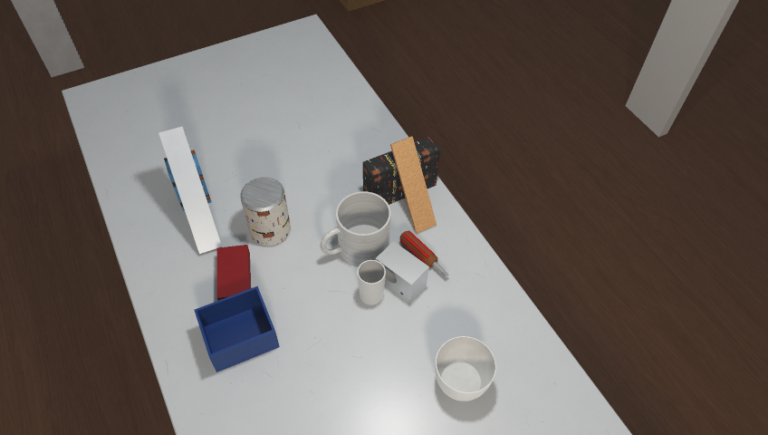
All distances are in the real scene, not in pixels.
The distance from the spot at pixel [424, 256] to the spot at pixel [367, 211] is 5.1 inches.
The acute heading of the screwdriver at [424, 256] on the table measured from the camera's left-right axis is 49°.
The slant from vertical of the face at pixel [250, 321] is 90°.
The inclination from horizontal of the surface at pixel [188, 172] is 45°.
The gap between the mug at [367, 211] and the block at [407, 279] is 0.6 inches.
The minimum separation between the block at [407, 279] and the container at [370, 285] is 0.2 inches.
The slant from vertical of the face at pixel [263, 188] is 90°.
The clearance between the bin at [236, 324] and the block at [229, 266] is 0.3 inches.
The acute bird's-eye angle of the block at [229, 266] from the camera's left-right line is 81°.
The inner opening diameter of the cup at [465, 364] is 3.4 inches.
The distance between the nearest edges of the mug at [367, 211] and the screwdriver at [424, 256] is 0.7 inches.
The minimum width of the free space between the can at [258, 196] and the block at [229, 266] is 0.9 inches.
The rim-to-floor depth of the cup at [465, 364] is 2.5 inches.
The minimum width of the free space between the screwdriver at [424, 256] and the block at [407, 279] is 1.0 inches.
